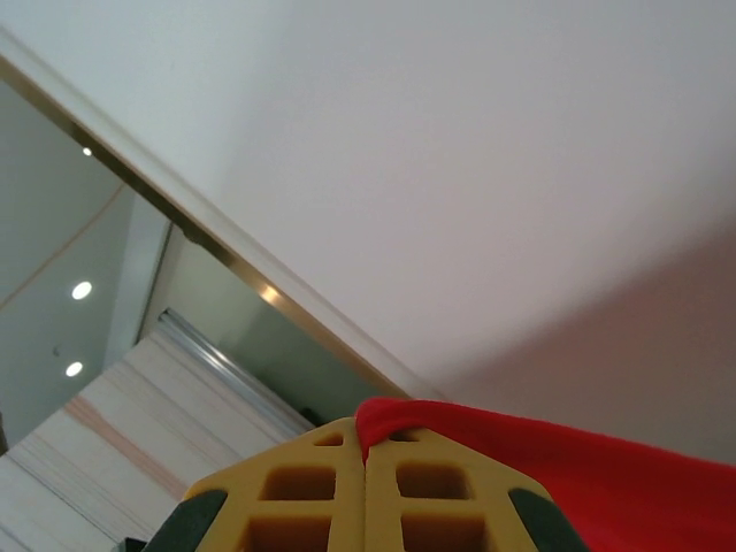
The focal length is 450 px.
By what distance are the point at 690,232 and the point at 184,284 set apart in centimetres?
363.6

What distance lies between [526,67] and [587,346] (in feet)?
1.36

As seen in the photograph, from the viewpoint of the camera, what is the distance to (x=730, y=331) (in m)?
0.57

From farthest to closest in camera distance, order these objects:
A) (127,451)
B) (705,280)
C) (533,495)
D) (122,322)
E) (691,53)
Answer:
(122,322) > (127,451) > (705,280) > (691,53) > (533,495)

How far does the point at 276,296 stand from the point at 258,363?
121.64 inches

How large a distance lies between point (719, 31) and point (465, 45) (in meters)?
0.24

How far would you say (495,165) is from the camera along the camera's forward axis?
58.2cm

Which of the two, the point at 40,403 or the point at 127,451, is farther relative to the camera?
the point at 40,403

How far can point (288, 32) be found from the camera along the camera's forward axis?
1.964 ft

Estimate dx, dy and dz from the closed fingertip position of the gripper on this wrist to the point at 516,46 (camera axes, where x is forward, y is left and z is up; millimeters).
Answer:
(402, -166, 284)

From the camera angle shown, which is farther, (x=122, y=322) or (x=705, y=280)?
(x=122, y=322)

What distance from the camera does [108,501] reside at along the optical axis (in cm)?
79.5

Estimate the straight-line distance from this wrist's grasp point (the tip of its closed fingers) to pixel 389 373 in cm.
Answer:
82.6

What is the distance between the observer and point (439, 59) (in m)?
0.54

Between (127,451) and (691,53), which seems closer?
(691,53)

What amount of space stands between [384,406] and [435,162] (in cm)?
56.4

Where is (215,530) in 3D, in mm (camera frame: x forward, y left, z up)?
(55, 18, -32)

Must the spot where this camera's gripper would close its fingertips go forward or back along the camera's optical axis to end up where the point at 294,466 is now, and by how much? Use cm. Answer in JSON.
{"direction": "back", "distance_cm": 2.2}

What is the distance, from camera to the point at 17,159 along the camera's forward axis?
6.289 feet

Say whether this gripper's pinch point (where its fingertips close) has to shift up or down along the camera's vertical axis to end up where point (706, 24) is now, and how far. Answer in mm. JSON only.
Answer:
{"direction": "up", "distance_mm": 266}

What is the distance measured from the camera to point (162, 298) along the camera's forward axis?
153.76 inches

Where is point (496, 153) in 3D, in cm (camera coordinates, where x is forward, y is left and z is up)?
(57.4, -16.6, 15.2)

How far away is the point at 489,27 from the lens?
0.50m

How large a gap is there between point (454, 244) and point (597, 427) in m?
0.41

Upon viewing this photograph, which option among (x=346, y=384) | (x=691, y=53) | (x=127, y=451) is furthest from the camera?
(x=346, y=384)

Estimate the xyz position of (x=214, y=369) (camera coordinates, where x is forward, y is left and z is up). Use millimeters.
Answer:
(1017, 339, -217)

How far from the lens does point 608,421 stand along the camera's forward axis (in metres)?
0.74
